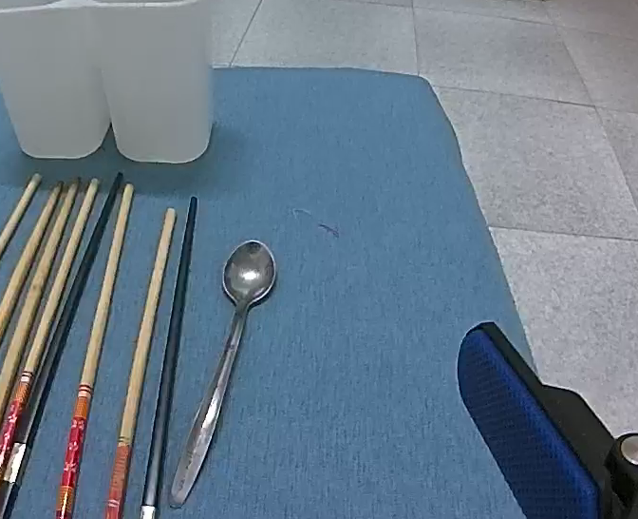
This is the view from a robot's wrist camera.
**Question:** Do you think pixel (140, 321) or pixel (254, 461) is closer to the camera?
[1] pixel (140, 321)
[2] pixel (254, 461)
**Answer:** [2]

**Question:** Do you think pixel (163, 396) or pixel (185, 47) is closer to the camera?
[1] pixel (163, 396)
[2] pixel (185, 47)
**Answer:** [1]

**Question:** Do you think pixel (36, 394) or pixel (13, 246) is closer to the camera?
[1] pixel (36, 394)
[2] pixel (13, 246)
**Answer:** [1]

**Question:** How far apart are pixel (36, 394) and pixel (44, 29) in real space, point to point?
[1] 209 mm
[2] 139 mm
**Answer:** [1]

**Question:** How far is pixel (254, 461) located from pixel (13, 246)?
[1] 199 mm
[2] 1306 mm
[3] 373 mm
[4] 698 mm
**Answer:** [1]

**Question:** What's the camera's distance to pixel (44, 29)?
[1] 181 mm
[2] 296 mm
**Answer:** [2]

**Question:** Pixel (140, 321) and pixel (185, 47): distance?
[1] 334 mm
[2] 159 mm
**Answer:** [2]

